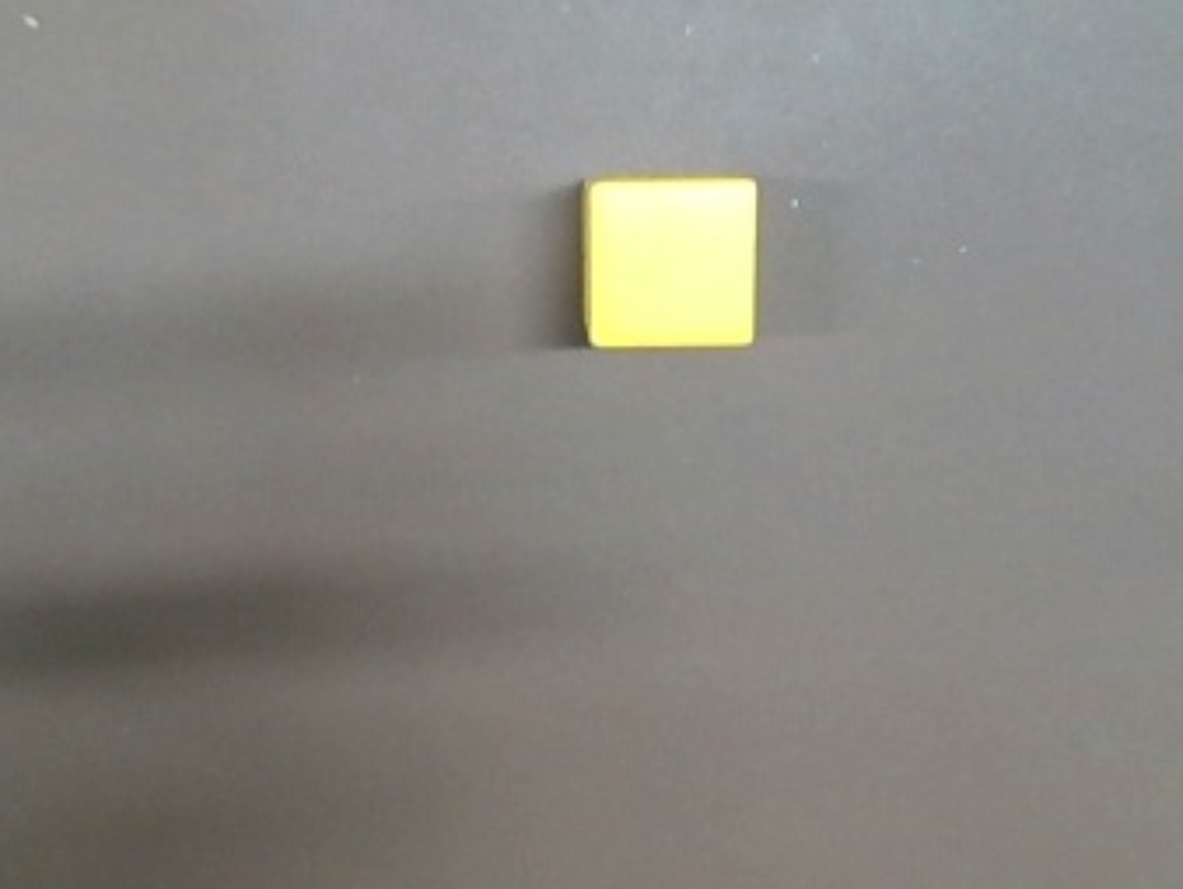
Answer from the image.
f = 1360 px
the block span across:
2.0 in
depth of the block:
16.1 in
